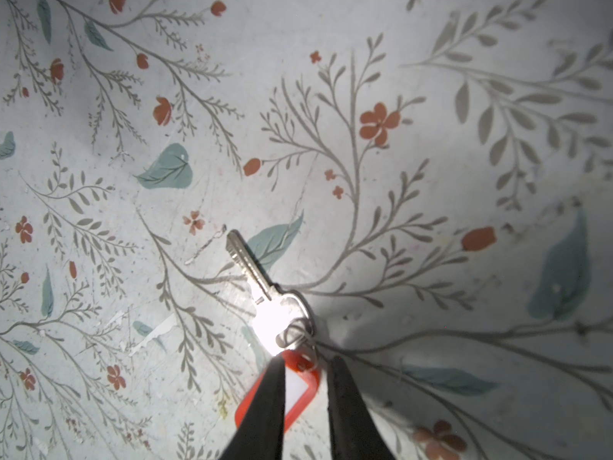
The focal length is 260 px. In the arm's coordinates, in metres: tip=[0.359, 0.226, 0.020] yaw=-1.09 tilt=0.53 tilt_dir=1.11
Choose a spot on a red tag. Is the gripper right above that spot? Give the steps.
Red tag: at (301, 380)
Where the gripper would land: (312, 356)
Offset right in the picture ≈ -0.004 m
Offset up in the picture ≈ -0.010 m
Picture right, in the arm's axes = (cos(yaw), sin(yaw)) = (cos(-1.09), sin(-1.09)) = (0.462, -0.887)
Picture up, in the arm's axes = (-sin(yaw), cos(yaw)) = (0.887, 0.462)
Move = offset right × picture right + offset up × picture up = -0.004 × (0.462, -0.887) + (-0.010) × (0.887, 0.462) = (-0.011, -0.001) m
Target = tip + move = (0.359, 0.226) + (-0.011, -0.001) = (0.348, 0.225) m
Length of the move = √((-0.011)² + (-0.001)²) = 0.011 m
Lined up (within 0.02 m)? 0.011 < 0.02, so yes
